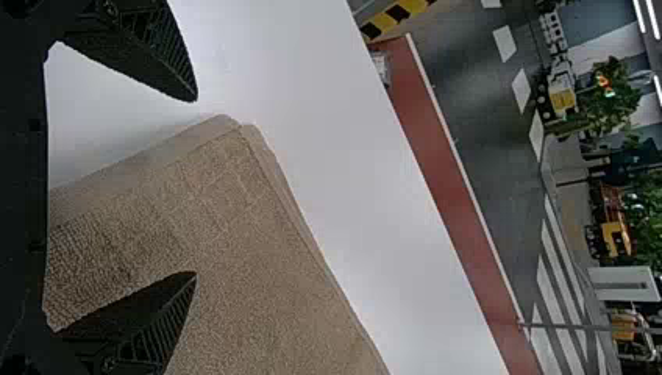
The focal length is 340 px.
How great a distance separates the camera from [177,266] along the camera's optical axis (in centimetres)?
20.7

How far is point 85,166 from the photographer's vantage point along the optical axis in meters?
0.18

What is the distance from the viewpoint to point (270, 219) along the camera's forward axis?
0.27 metres

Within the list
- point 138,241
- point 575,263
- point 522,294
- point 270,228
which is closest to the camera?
point 138,241

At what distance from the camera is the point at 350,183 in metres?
0.36

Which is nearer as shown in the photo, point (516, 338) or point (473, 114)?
point (516, 338)

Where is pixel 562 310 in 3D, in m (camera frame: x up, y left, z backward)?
(-1.637, -3.056, -4.416)

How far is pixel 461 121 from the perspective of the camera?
10.671 feet

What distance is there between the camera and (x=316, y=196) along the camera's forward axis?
0.31 meters

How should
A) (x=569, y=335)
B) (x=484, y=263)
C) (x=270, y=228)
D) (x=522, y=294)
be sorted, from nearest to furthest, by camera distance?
(x=270, y=228), (x=484, y=263), (x=522, y=294), (x=569, y=335)

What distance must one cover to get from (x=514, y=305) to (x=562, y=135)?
5761 millimetres

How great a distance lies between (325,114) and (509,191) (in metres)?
4.13

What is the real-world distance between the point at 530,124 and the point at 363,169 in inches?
266.13

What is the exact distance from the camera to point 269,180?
0.904 feet

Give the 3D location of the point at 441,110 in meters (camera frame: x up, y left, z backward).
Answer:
(0.658, -0.952, -2.927)

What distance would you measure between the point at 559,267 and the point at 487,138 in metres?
2.57

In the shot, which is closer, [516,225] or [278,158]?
[278,158]

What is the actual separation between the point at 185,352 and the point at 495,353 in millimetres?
523

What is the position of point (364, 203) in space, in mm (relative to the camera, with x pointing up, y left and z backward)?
(-19, -36, -367)

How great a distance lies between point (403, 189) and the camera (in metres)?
0.44

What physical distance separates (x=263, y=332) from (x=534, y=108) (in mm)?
7989

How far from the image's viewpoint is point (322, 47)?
1.229ft

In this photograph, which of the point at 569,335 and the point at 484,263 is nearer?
the point at 484,263
